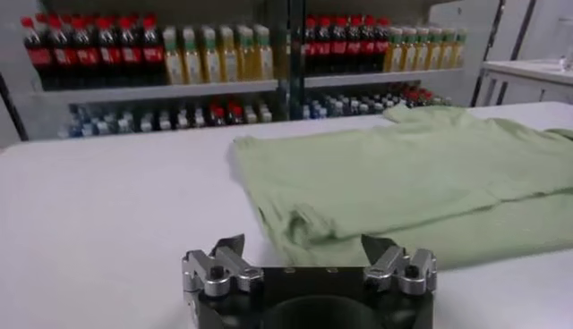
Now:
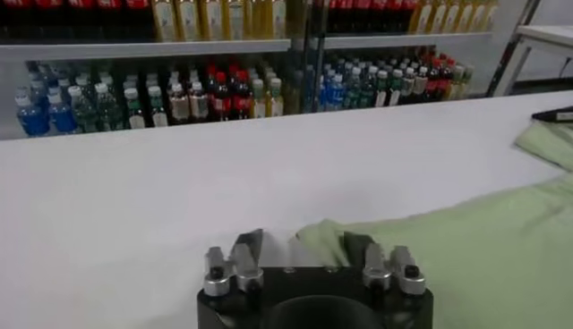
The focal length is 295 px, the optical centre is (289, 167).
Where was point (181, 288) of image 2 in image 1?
[135, 203]
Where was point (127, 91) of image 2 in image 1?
[143, 125]
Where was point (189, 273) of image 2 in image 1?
[142, 197]
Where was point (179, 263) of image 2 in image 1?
[138, 194]
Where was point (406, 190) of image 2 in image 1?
[298, 165]
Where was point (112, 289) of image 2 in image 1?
[98, 202]
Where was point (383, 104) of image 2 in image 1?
hidden
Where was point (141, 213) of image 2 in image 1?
[123, 173]
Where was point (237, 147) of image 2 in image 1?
[195, 143]
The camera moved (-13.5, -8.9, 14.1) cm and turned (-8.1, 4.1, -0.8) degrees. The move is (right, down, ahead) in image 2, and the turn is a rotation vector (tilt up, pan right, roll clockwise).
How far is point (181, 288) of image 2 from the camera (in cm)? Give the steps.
Match in image 1: (135, 203)
Lens distortion: small
With the camera's turn undone = (135, 203) rotated by (8.1, -4.1, 0.8) degrees = (108, 159)
Disparity in y = 159 − 288 = -129 px
Pixels from centre = 159 − 167 = -8 px
Depth = (focal length × move down − pixels from centre × move ahead) / disparity = (295 × (-8.9) − (-8) × 14.1) / (-129) = (-2625.5 − (-112.8)) / (-129) = -2512.7 / (-129) = 19.5 cm
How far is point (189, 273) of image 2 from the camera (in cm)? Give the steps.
Match in image 1: (142, 197)
Lens distortion: small
With the camera's turn undone = (142, 197) rotated by (8.1, -4.1, 0.8) degrees = (115, 153)
Disparity in y = 153 − 273 = -120 px
Pixels from centre = 153 − 167 = -14 px
Depth = (focal length × move down − pixels from centre × move ahead) / disparity = (295 × (-8.9) − (-14) × 14.1) / (-120) = (-2625.5 − (-197.4)) / (-120) = -2428.1 / (-120) = 20.2 cm
